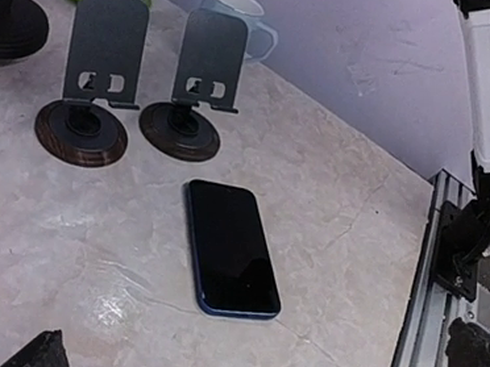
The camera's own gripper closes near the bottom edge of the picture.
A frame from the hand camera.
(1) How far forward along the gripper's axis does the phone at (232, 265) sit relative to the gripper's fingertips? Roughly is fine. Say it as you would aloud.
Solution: two hundred thirty-three millimetres
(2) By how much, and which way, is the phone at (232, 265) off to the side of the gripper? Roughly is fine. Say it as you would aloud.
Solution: seventeen millimetres to the left
